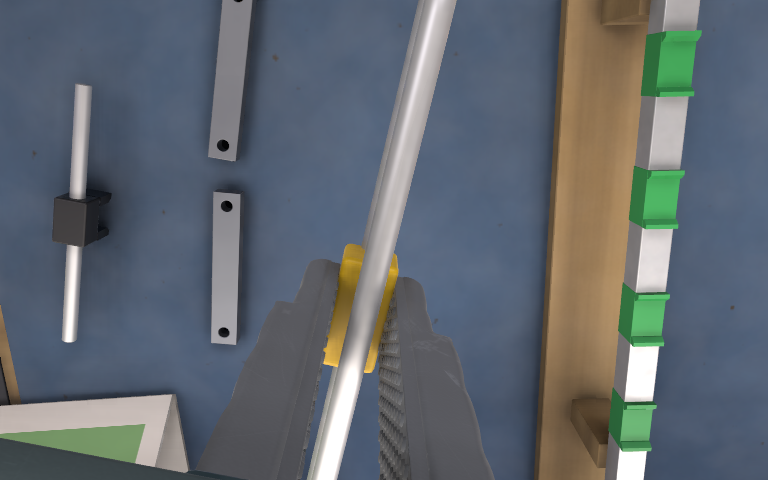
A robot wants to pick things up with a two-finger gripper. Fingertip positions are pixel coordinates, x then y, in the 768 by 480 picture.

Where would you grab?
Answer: [[197, 264], [261, 269]]

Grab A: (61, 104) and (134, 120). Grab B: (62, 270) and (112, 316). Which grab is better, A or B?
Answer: B

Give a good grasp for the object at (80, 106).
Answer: [[35, 207], [140, 242]]

